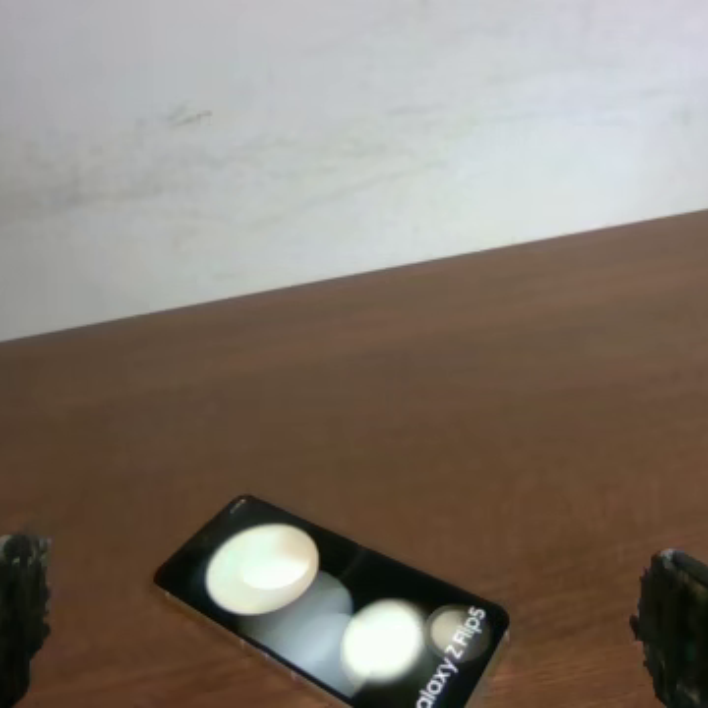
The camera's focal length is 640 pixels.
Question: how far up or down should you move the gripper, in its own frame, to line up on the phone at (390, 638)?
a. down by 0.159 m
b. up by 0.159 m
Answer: a

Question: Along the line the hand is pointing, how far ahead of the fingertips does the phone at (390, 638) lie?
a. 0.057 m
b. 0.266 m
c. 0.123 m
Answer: c

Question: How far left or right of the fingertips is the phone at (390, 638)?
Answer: Right by 0.016 m.

